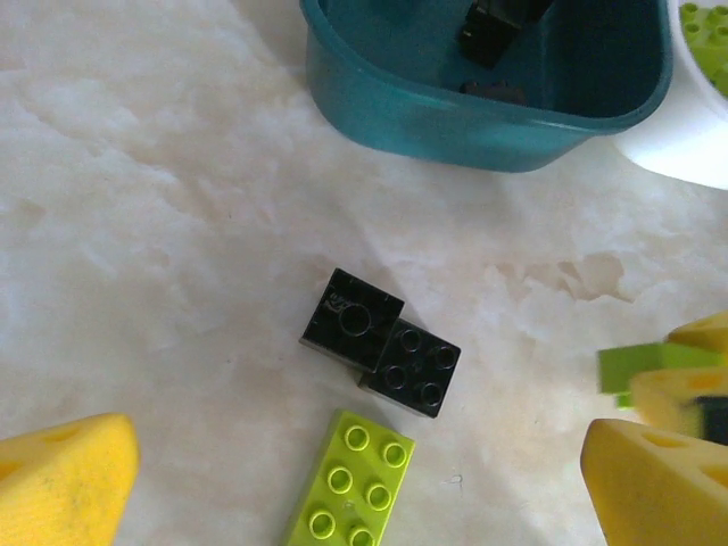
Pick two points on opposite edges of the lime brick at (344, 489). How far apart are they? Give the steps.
Real size ≈ 3.2 cm
Edges: (310, 476), (392, 507)
Apparent size = sqrt((392 - 310)^2 + (507 - 476)^2) = 88 px
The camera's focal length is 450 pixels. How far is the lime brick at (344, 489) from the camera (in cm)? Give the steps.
Depth = focal length * real size / apparent size = 450 * 3.2 / 88 = 16.4 cm
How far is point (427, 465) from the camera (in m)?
0.193
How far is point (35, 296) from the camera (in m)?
0.177
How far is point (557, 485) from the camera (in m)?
0.204
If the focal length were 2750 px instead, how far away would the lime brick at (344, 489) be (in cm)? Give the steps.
Depth = focal length * real size / apparent size = 2750 * 3.2 / 88 = 100.0 cm
